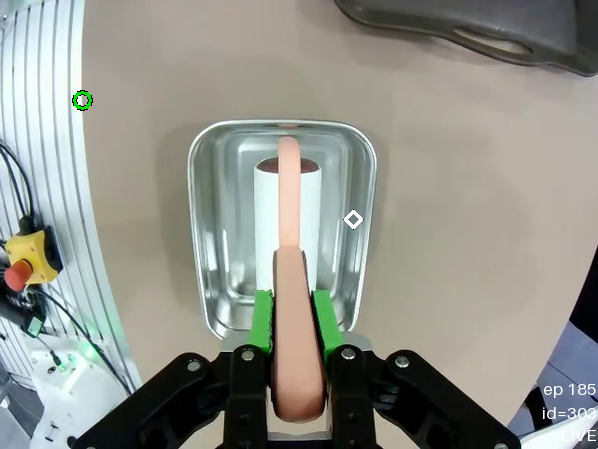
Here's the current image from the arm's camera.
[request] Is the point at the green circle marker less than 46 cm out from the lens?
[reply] yes
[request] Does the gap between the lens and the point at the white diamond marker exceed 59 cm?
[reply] no
